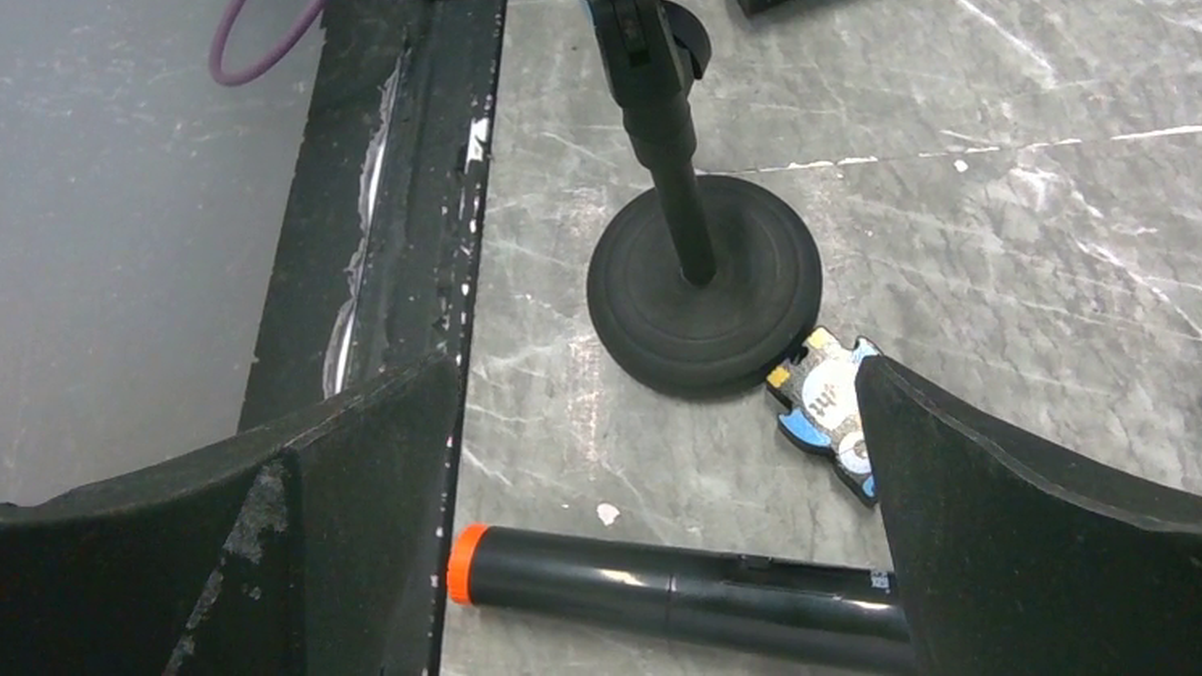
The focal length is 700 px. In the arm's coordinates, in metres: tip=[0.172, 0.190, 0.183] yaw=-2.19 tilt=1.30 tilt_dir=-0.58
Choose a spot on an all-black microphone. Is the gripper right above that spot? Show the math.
All-black microphone: pixel (804, 612)
Going straight down, the gripper lands at: (722, 493)
Offset right in the picture ≈ 0.032 m
Offset up in the picture ≈ -0.048 m
Picture right, in the arm's axes = (cos(yaw), sin(yaw)) = (cos(-2.19), sin(-2.19)) = (-0.580, -0.814)
Picture up, in the arm's axes = (-sin(yaw), cos(yaw)) = (0.814, -0.580)
Move = offset right · picture right + offset up · picture up = 0.032 · (-0.580, -0.814) + (-0.048) · (0.814, -0.580) = (-0.058, 0.002) m
New position = tip + move = (0.172, 0.190) + (-0.058, 0.002) = (0.114, 0.192) m
Distance to move = √((-0.058)² + 0.002²) = 0.058 m
Lined up (within 0.02 m)? 0.058 ≥ 0.02, so no
